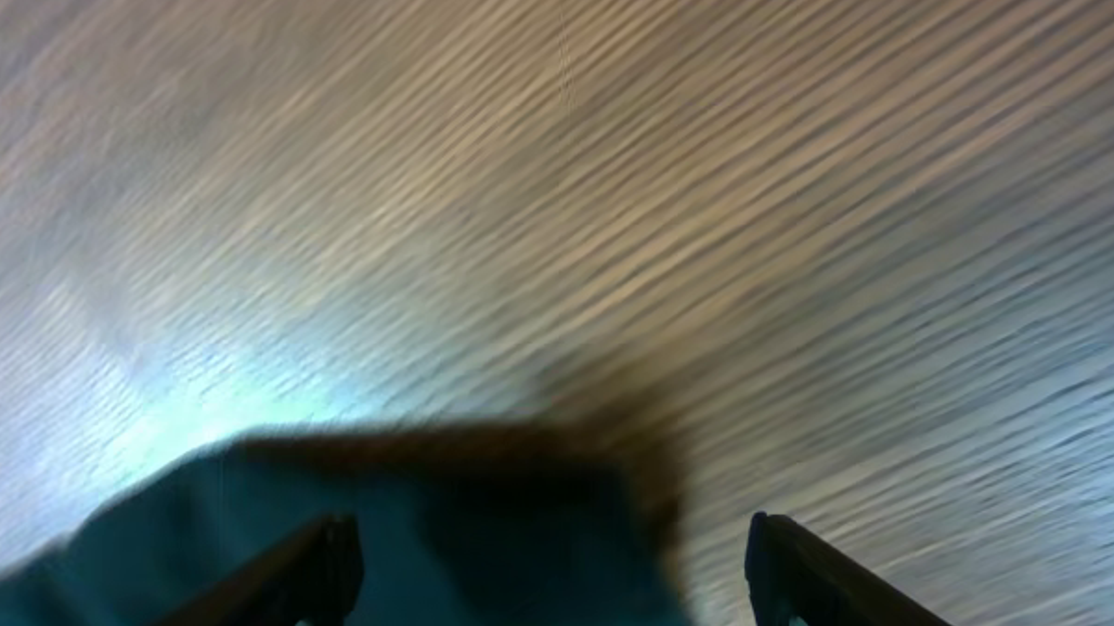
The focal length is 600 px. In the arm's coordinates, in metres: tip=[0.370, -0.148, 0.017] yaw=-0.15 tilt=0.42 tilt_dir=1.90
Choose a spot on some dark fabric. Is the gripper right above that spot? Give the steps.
Dark fabric: pixel (511, 571)
Where the gripper would land: (581, 484)
Error right in the image ≈ -0.015 m
Error up in the image ≈ -0.019 m
Image right, in the arm's axes = (cos(yaw), sin(yaw)) = (cos(-0.15), sin(-0.15)) = (0.989, -0.149)
Image up, in the arm's axes = (-sin(yaw), cos(yaw)) = (0.149, 0.989)
Move = error right · image right + error up · image up = -0.015 · (0.989, -0.149) + (-0.019) · (0.149, 0.989) = (-0.018, -0.017) m
Target = tip + move = (0.370, -0.148) + (-0.018, -0.017) = (0.352, -0.165) m
Distance to move = √((-0.018)² + (-0.017)²) = 0.025 m
Lined up (within 0.02 m)? 0.025 ≥ 0.02, so no
